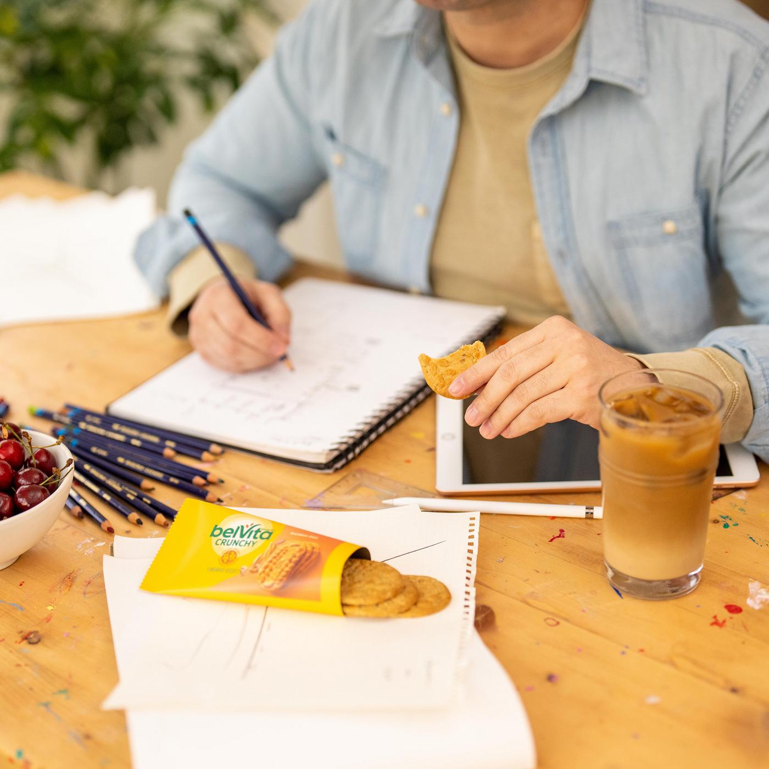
Prompt: How far is it from the glass of iced coffee at column 657, row 480 over to the belvita biscuit package at column 282, row 568? Use a full sentence.
Response: The direct distance between the glass of iced coffee at column 657, row 480 and the belvita biscuit package at column 282, row 568 works out to 223 millimetres.

Prompt: Give me the range from the camera to the glass of iced coffee. Use a full sentence.
Response: The z-distance from the camera to the glass of iced coffee is 721 millimetres.

Prompt: In person, which is bigger, the spiral notebook or the tablet? Use a full sentence.
Response: Comparing the spiral notebook with the tablet by longest dimension, the larger is the spiral notebook.

Prompt: How long is it, the glass of iced coffee? Use a full sentence.
Response: From one end to the other, the glass of iced coffee is roughly 131 millimetres.

Prompt: The belvita biscuit package at column 282, row 568 length? Use a full sentence.
Response: In real life, the belvita biscuit package at column 282, row 568 is about 174 millimetres long.

Prompt: Order the tablet and the belvita biscuit package at column 282, row 568 by distance to the camera: which is closest? Use a full sentence.
Response: Of the two, the tablet and the belvita biscuit package at column 282, row 568, the one nearest the camera is the belvita biscuit package.

